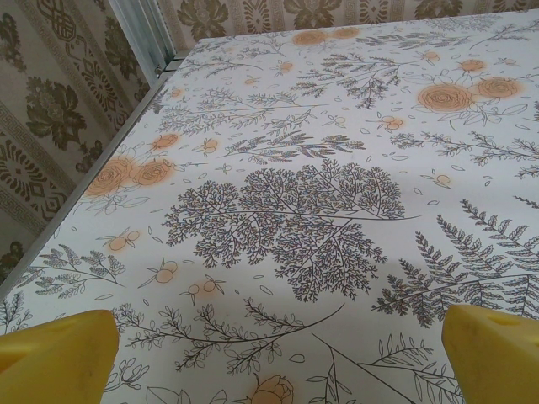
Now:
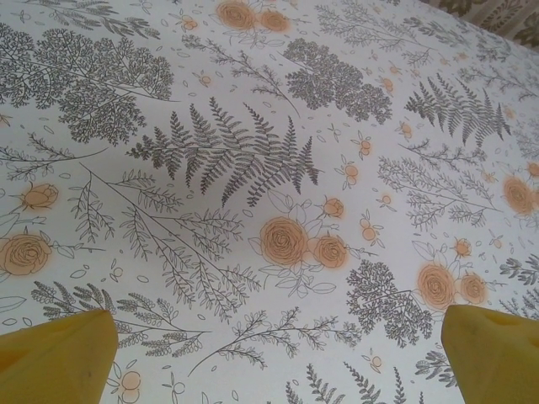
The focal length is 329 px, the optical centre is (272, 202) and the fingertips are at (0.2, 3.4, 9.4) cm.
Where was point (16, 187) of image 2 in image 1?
[239, 385]
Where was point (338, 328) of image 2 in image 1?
out of view
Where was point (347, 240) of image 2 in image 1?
out of view
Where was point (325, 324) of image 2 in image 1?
out of view
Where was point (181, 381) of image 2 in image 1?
out of view
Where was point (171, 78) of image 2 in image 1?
[396, 189]
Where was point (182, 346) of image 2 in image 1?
out of view
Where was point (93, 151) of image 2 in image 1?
[327, 311]
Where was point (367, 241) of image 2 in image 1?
out of view
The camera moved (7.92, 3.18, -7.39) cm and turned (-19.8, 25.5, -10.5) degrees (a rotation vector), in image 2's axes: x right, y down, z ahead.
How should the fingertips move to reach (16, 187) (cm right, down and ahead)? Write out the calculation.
In image 1: (239, 385)
Lens distortion: small
Without the rotation = (239, 385) rotated by (19.8, -25.5, 10.5) degrees = (61, 250)
Parallax in y = 250 − 187 = 63 px
Pixels from centre = 250 − 202 = 48 px
Depth = (focal length × move down − pixels from centre × move ahead) ÷ parallax = (329 × 3.18 − 48 × (-7.39)) ÷ 63 = (1046.22 − (-354.72)) ÷ 63 = 1400.94 ÷ 63 = 22.2 cm
Right of the camera ≈ -17.5 cm
Down from the camera ≈ -1.0 cm
Offset = (right, down, depth) − fingertips = (-17.5, -1.0, 22.2) − (0.2, 3.4, 9.4) = (-17.7, -4.4, 12.8) cm
If I closed now, would that point be between the fingertips? no
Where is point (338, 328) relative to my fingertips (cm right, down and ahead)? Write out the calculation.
In image 1: out of view, so can't triangulate
Estimated depth ≈ 25.0 cm
Right of the camera = (x − centre x) × depth ÷ focal length = (338 − 272) × 25.0 ÷ 329 = 5.0 cm
Down from the camera = (y − centre y) × depth ÷ focal length = (328 − 202) × 25.0 ÷ 329 = 9.6 cm
Offset = (right, down, depth) − fingertips = (5.0, 9.6, 25.0) − (0.2, 3.4, 9.4) = (4.8, 6.2, 15.6) cm
If I closed now, would that point be between the fingertips? no
